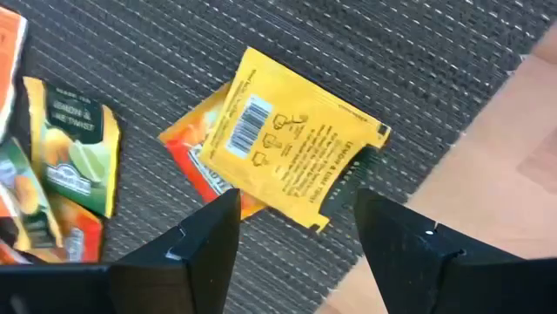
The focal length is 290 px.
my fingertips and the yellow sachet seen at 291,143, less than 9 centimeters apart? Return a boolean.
True

